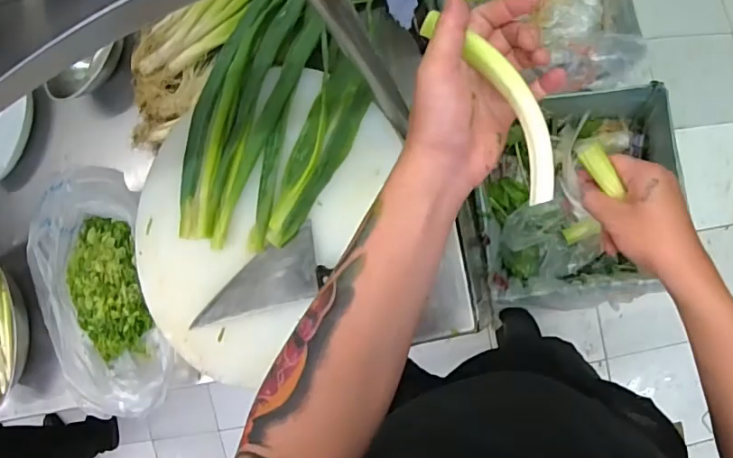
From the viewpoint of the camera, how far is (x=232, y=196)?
2.091 ft

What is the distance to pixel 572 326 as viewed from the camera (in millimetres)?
1364

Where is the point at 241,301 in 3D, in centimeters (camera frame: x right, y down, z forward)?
(-14.6, 7.8, 62.9)

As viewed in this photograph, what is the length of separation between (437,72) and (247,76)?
339 mm

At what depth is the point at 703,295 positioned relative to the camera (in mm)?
391

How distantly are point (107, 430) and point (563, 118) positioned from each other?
161.3 cm

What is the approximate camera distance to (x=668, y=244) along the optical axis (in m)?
0.412

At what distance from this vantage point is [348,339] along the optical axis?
38.2 cm

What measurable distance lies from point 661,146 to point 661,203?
0.501 meters

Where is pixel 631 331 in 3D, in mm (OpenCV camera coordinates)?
(670, 258, 1287)

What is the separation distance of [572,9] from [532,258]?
1.539ft

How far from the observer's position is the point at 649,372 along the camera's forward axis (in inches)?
50.76

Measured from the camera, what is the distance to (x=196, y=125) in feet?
2.178

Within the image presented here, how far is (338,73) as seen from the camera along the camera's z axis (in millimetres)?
616

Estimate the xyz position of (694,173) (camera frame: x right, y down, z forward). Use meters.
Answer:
(0.885, -0.178, 1.341)

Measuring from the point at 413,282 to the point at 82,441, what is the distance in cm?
159.2

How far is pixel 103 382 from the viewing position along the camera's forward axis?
2.276ft
